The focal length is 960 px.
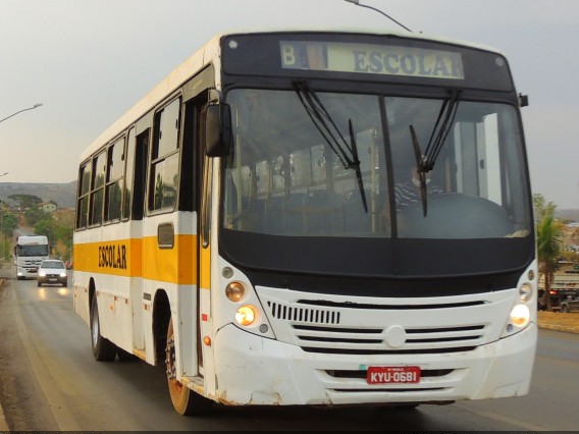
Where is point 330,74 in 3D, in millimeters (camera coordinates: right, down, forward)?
(321, -1107, 7472)

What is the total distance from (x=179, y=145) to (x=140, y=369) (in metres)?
5.30

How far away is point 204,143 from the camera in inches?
324

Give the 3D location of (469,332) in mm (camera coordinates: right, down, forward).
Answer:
(1336, 859, 7141)

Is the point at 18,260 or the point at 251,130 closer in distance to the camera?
the point at 251,130

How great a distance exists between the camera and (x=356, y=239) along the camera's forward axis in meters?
7.10

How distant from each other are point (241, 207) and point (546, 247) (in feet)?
89.7

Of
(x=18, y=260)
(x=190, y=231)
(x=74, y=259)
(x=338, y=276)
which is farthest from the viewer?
(x=18, y=260)

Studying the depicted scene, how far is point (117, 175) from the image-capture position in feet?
40.0

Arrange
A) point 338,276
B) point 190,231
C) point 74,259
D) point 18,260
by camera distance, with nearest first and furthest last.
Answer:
point 338,276 < point 190,231 < point 74,259 < point 18,260

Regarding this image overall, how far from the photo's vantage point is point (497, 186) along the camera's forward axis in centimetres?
767

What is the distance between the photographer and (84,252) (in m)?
15.5

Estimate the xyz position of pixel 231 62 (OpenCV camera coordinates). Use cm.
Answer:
(-44, -119, 738)

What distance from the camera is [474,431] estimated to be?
27.4 feet

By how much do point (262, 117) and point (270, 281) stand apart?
1273mm

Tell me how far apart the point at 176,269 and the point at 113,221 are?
406 cm

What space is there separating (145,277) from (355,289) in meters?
3.61

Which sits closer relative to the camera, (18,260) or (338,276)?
(338,276)

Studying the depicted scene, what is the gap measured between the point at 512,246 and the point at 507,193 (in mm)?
466

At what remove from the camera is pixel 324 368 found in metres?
6.86

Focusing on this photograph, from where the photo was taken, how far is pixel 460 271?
7.20m

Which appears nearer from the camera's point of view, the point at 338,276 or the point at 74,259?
the point at 338,276

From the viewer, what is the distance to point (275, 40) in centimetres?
754
